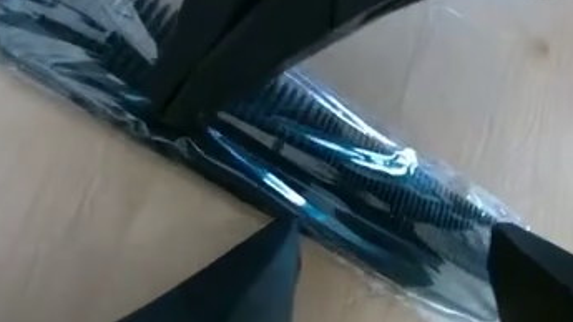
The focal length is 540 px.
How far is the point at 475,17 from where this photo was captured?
0.156m

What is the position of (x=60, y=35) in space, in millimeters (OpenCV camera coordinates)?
(-43, -24, 107)

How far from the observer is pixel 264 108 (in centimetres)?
12.0

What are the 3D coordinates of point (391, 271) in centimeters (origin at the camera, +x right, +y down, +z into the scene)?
(2.4, 2.5, 12.0)

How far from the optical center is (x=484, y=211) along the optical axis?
13.5cm

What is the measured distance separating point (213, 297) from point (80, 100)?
53 millimetres

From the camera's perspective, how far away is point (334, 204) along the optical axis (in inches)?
4.70

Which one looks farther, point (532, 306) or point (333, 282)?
point (333, 282)

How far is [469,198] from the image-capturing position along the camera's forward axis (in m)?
0.134

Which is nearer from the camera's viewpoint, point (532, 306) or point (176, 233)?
point (532, 306)

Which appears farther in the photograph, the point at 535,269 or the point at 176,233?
the point at 176,233

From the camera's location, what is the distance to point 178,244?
10.5 cm

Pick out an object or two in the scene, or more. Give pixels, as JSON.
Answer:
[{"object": "clear packet", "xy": [303, 170]}]

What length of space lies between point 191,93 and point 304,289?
0.046 meters

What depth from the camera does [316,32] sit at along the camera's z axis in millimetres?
96

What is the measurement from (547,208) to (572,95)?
0.044 meters

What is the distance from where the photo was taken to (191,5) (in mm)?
103

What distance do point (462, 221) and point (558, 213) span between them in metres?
0.036
